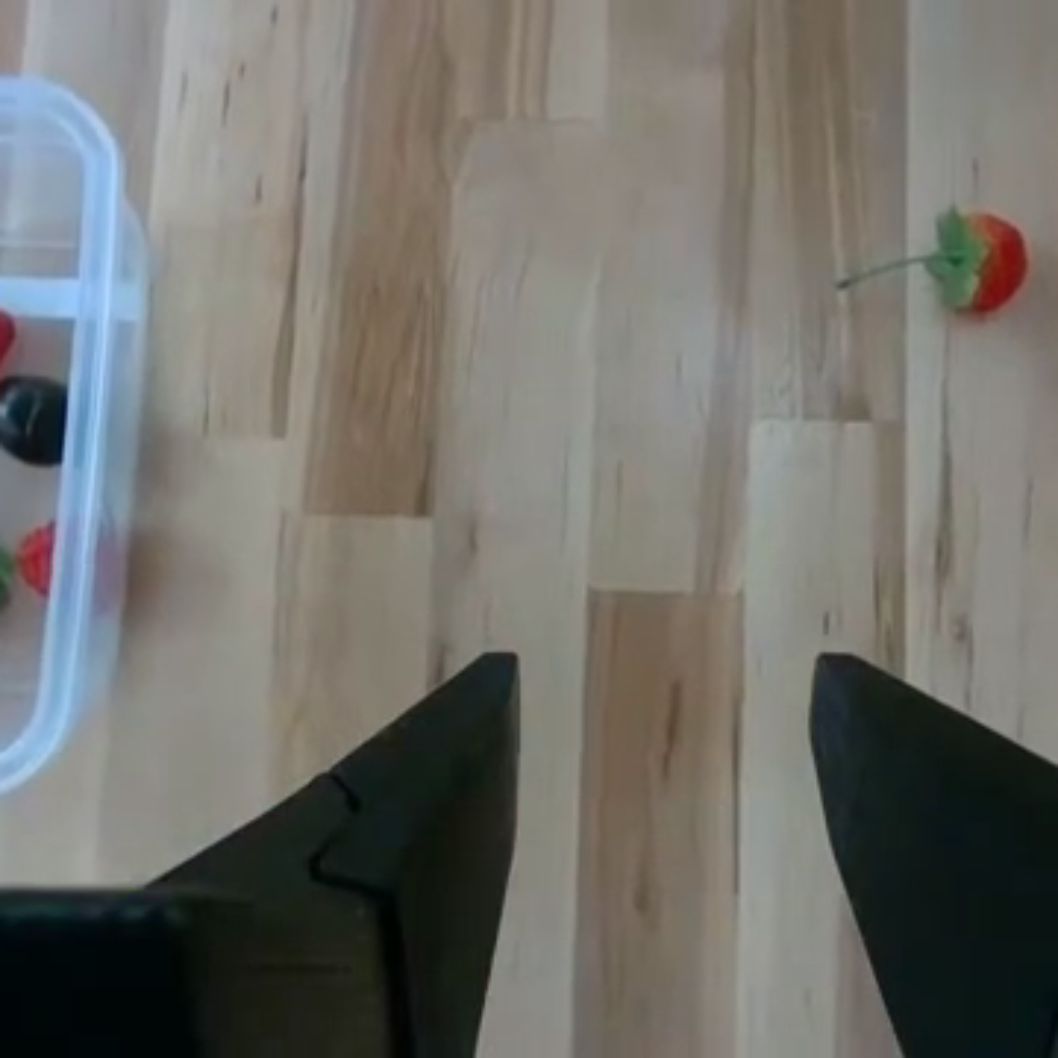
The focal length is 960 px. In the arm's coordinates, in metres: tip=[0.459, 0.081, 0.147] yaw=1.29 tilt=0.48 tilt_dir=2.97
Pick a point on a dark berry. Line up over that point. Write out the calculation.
Dark berry: pixel (24, 418)
Going straight down, the gripper lands at: (670, 681)
Offset right in the image ≈ -0.178 m
Offset up in the image ≈ 0.072 m
Image right, in the arm's axes = (cos(yaw), sin(yaw)) = (cos(1.29), sin(1.29)) = (0.277, 0.961)
Image up, in the arm's axes = (-sin(yaw), cos(yaw)) = (-0.961, 0.277)
Move = offset right × image right + offset up × image up = -0.178 × (0.277, 0.961) + 0.072 × (-0.961, 0.277) = (-0.118, -0.151) m
Target = tip + move = (0.459, 0.081) + (-0.118, -0.151) = (0.341, -0.070) m
Length of the move = √((-0.118)² + (-0.151)²) = 0.192 m
Lined up before the move (within 0.02 m)? 0.192 ≥ 0.02, so no
